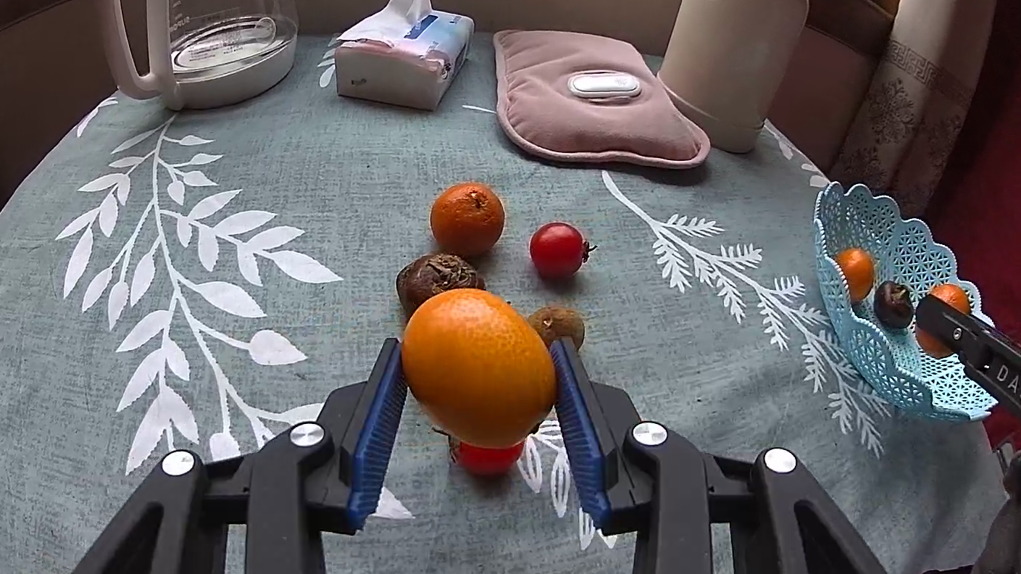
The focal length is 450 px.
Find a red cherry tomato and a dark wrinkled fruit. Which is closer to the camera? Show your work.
Red cherry tomato: at (561, 249), depth ≈ 22.6 cm
Dark wrinkled fruit: at (428, 275), depth ≈ 20.1 cm
Compare the depths: 20.1 < 22.6
Closer: dark wrinkled fruit
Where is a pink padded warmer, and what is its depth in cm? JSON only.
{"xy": [545, 118], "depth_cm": 31.6}
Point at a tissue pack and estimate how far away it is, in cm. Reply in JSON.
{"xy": [403, 53], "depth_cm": 32.7}
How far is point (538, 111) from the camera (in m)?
0.321
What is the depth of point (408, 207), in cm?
26.2
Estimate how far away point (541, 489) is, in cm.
15.3
